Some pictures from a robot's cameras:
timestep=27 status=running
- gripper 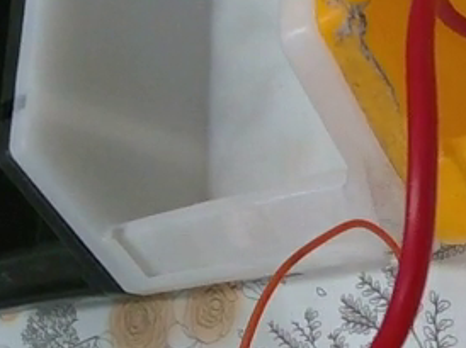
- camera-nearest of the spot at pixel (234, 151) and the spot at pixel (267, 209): The spot at pixel (267, 209).
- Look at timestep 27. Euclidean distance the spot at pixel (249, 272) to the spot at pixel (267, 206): 27 mm.
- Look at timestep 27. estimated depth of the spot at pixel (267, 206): 187 mm.
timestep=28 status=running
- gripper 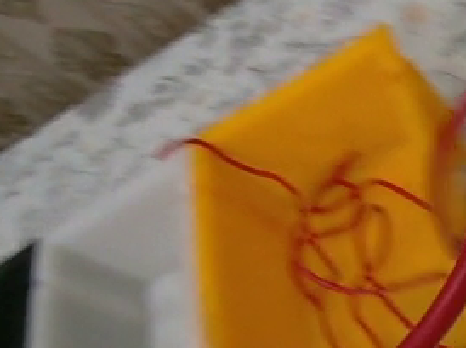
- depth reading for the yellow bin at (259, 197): 351 mm.
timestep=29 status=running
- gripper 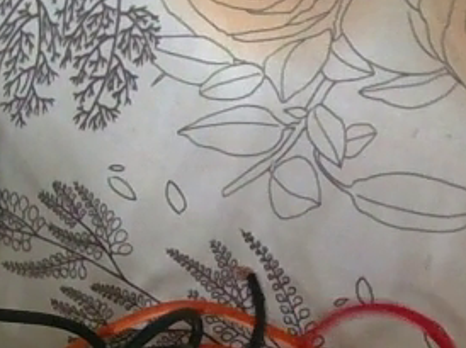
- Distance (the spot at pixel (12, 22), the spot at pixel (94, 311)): 53 mm.
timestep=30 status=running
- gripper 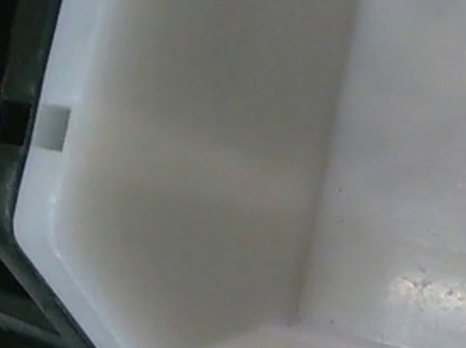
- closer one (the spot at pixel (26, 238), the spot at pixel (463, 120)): The spot at pixel (26, 238).
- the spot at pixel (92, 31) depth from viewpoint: 99 mm.
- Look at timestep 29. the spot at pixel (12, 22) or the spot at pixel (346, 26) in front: The spot at pixel (346, 26).
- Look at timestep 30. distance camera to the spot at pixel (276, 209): 143 mm.
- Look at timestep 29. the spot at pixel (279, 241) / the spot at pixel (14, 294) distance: 53 mm.
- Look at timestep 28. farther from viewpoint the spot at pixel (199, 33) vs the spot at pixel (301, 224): The spot at pixel (199, 33).
